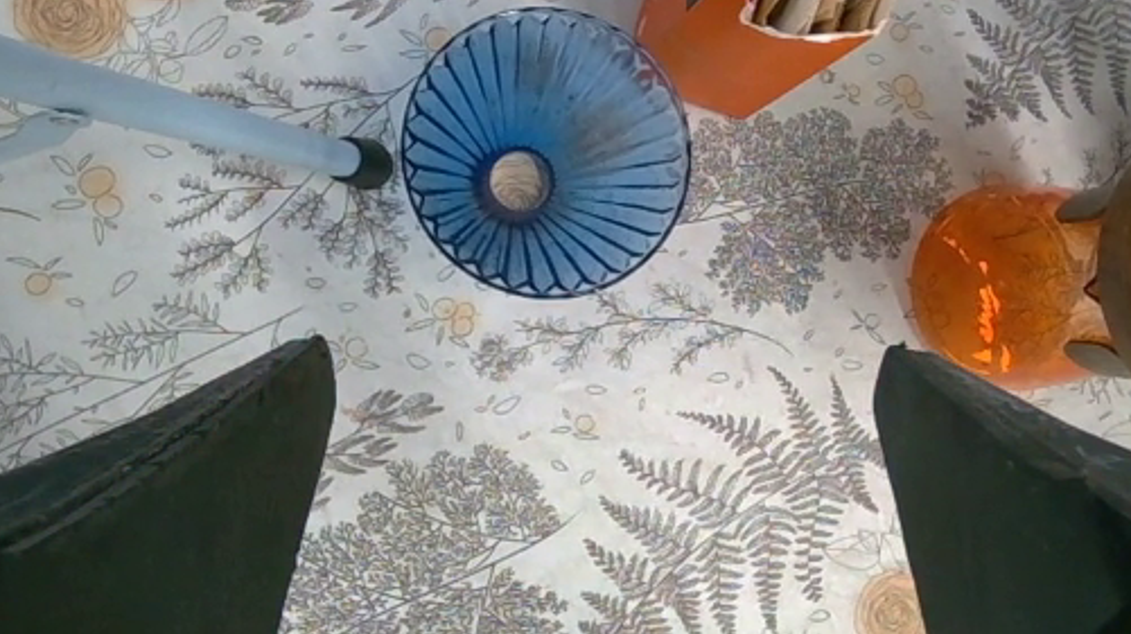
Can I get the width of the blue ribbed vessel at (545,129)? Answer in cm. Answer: 9.5 centimeters
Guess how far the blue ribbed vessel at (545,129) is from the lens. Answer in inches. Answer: 14.7 inches
